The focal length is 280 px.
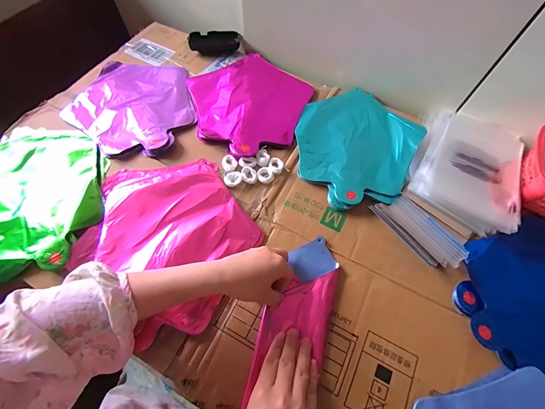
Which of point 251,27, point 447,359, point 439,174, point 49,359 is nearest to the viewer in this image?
point 49,359

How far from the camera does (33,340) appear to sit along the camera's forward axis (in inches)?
9.88

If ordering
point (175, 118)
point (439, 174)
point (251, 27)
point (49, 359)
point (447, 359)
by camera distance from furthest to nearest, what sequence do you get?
point (251, 27), point (175, 118), point (439, 174), point (447, 359), point (49, 359)

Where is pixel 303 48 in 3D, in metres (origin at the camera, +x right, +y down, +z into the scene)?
(0.068, -0.350, 0.617)

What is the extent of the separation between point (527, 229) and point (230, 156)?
1.592 ft

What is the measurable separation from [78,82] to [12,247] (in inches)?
14.64

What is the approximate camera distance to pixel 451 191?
44.8 cm

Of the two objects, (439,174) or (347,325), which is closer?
(347,325)

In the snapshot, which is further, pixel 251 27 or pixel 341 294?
pixel 251 27

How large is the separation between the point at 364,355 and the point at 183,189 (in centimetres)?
34.8

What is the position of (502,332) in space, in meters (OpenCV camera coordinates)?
(0.292, 0.162, 0.375)

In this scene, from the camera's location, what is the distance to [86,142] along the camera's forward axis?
0.50 meters

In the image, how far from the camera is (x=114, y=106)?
529mm

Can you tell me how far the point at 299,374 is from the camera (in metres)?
0.33

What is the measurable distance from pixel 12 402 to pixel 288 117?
0.51m

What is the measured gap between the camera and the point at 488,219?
0.43m

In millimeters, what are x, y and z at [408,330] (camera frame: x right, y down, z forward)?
(178, 164, 383)

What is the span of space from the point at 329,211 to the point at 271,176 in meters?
0.11

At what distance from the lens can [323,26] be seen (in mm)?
593

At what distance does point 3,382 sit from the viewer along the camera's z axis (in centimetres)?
23.5

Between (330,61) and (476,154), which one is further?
(330,61)

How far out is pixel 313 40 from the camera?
60.7 cm

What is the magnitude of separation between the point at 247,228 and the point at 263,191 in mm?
74
